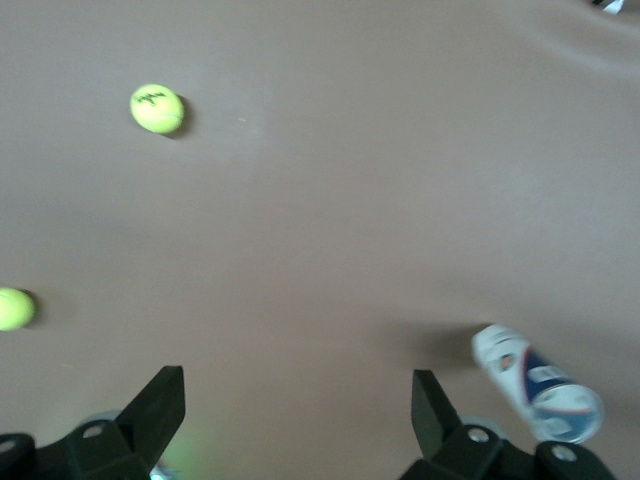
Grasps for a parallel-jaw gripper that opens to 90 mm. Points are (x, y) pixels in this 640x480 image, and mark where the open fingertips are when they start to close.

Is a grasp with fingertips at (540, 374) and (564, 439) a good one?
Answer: Yes

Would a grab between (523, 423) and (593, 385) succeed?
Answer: Yes

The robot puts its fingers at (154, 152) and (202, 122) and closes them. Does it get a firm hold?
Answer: No

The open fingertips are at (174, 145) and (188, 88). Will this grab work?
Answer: No

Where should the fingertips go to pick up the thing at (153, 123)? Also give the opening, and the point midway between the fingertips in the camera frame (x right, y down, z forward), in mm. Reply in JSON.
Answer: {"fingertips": [[150, 137], [169, 83]], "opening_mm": 85, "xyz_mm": [-246, -202, 582]}

